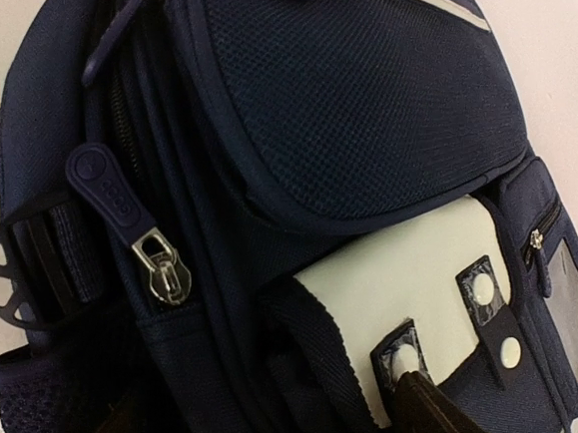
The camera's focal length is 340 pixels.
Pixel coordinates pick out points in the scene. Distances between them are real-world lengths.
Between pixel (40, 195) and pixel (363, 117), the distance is 8.8 cm.
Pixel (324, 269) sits 8.8 cm from the camera.
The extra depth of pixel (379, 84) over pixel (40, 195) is 3.5 cm.
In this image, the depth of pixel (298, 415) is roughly 7.4 cm.
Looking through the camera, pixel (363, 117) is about 9.5 cm away.
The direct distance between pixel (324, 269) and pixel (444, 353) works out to 5.3 cm.
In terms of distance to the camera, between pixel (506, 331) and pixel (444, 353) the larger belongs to pixel (506, 331).
